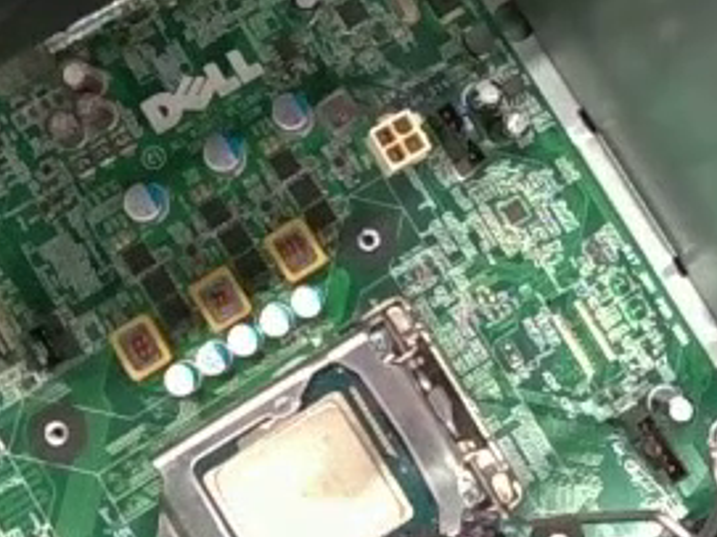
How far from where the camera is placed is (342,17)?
0.226 m

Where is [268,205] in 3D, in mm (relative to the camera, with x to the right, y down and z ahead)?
(-19, -14, 224)

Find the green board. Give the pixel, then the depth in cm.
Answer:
(530, 294), 22.7 cm

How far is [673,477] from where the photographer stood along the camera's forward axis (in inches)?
8.80

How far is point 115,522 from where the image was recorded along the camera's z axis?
221 millimetres

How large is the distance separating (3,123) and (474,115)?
0.330ft

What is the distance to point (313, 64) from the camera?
0.226m

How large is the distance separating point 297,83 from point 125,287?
5.7cm

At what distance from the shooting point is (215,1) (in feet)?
0.736

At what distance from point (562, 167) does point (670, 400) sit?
54mm

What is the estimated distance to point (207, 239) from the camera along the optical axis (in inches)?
8.80

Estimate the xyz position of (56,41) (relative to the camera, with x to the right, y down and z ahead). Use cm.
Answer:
(-6.5, -4.9, 22.3)

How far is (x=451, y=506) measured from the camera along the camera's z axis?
222 mm

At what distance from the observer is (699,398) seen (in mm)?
229

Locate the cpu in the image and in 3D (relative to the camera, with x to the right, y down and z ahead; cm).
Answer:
[313, 477], at (-0.9, 4.2, 21.8)

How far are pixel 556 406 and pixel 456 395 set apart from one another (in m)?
0.023
